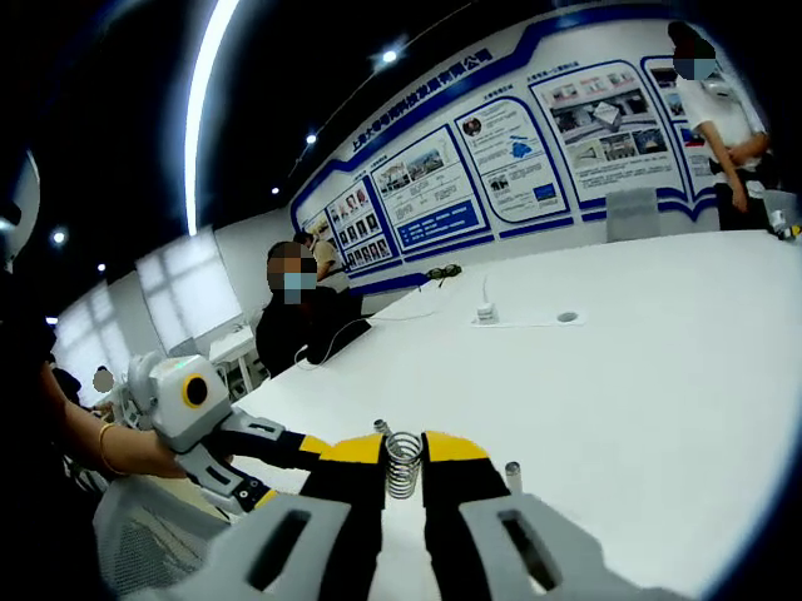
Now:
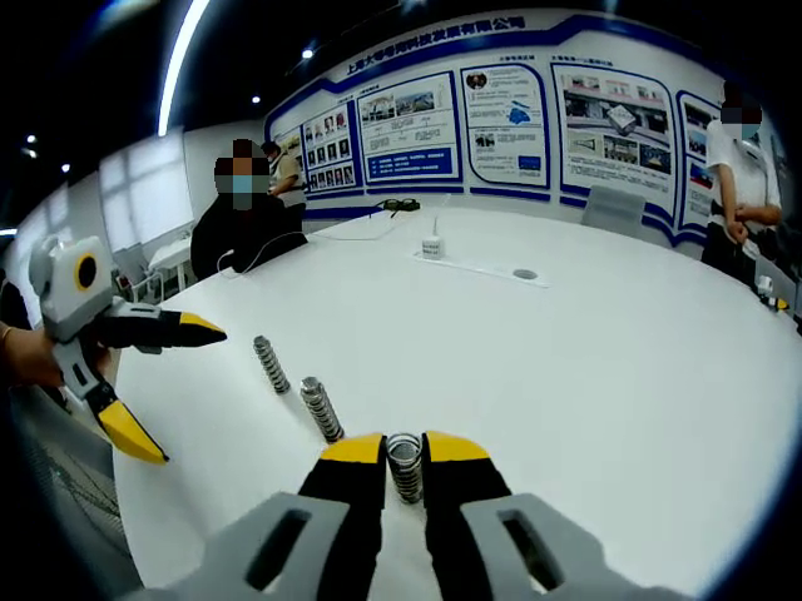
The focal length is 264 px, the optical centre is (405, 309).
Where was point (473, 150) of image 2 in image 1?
[491, 196]
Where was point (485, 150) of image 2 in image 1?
[502, 193]
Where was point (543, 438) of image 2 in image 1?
[600, 446]
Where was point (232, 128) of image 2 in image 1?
[259, 221]
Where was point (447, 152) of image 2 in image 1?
[469, 204]
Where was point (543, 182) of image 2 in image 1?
[562, 206]
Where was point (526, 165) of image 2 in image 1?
[543, 195]
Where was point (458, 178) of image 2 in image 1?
[485, 227]
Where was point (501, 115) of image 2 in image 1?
[505, 154]
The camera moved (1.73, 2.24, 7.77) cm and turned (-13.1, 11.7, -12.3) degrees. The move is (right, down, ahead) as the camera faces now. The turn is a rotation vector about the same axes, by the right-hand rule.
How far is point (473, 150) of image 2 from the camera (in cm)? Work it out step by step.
Match in image 1: (491, 196)
Lens distortion: too large to triangulate
Estimated depth ≈ 186.1 cm
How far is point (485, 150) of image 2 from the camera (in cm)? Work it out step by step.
Match in image 1: (502, 193)
Lens distortion: too large to triangulate
Estimated depth ≈ 179.5 cm
